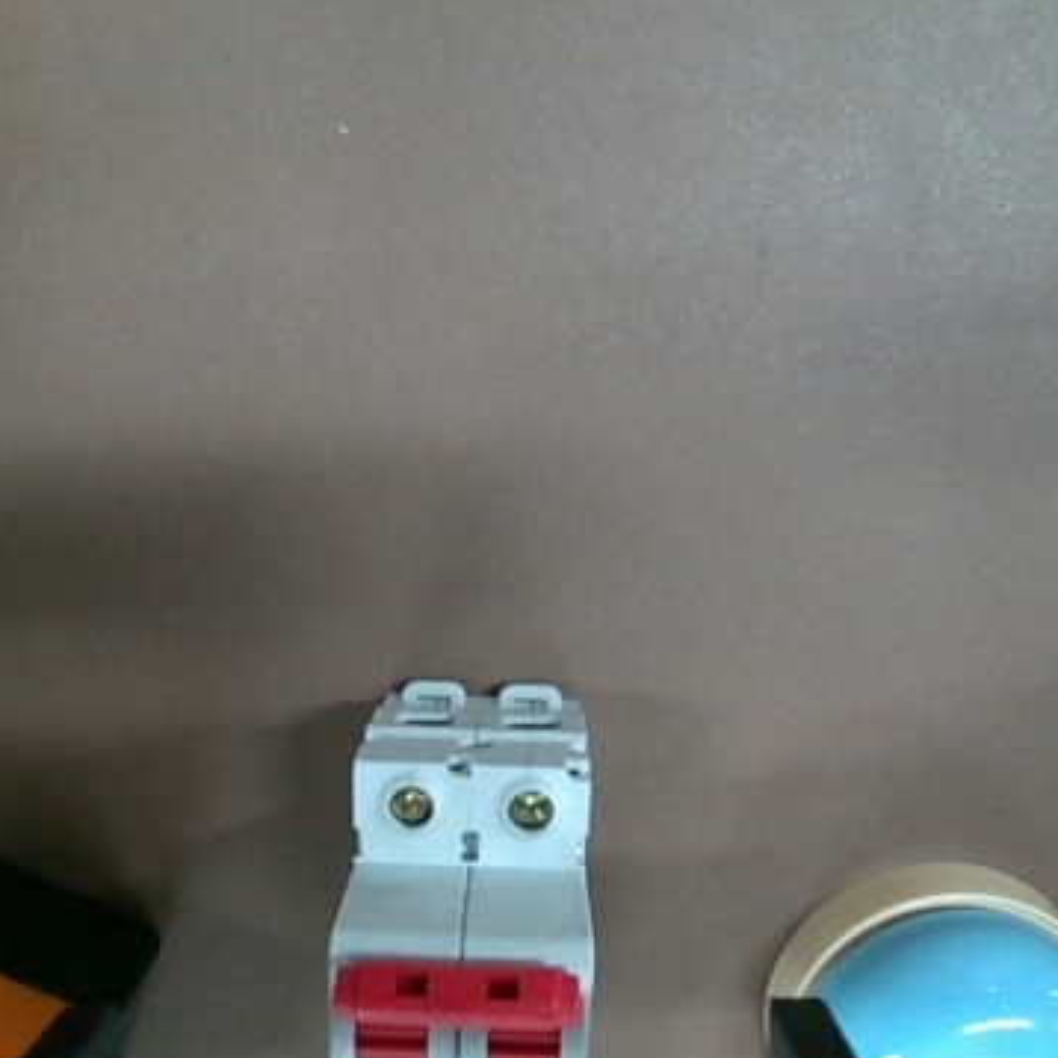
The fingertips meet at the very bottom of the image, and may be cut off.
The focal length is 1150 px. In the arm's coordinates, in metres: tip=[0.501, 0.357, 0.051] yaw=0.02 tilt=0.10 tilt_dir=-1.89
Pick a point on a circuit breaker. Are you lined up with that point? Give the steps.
Circuit breaker: pixel (468, 953)
Where the gripper would land: (445, 1026)
Offset right in the image ≈ 0.003 m
Offset up in the image ≈ 0.017 m
Image right, in the arm's axes = (cos(yaw), sin(yaw)) = (cos(0.02), sin(0.02)) = (1.000, 0.020)
Image up, in the arm's axes = (-sin(yaw), cos(yaw)) = (-0.020, 1.000)
Move = offset right · image right + offset up · image up = 0.003 · (1.000, 0.020) + 0.017 · (-0.020, 1.000) = (0.003, 0.017) m
New position = tip + move = (0.501, 0.357) + (0.003, 0.017) = (0.504, 0.374) m
Distance to move = √(0.003² + 0.017²) = 0.017 m
Lined up (within 0.02 m)? 0.017 < 0.02, so yes
